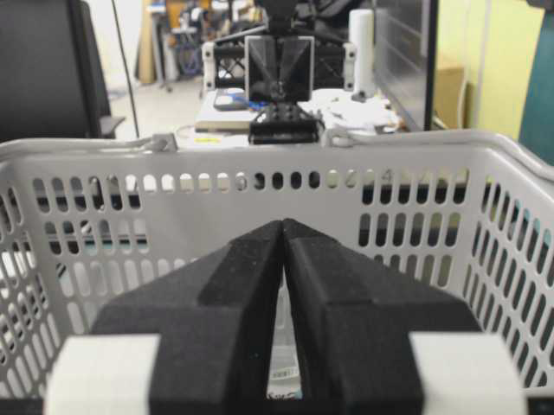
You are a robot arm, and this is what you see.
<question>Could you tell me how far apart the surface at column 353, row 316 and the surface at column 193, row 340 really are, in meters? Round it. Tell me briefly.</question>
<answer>0.02 meters or so.</answer>
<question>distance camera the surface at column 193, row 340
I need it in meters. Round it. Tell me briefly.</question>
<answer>I'd say 0.08 meters.</answer>
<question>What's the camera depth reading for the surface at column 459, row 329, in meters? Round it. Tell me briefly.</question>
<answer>Close to 0.08 meters.</answer>
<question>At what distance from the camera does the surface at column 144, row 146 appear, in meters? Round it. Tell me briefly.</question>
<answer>Depth: 0.46 meters.</answer>
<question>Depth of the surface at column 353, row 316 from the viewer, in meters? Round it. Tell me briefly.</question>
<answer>The surface at column 353, row 316 sits about 0.08 meters away.</answer>
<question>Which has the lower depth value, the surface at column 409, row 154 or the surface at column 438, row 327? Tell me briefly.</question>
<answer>The nearer one is the surface at column 438, row 327.</answer>
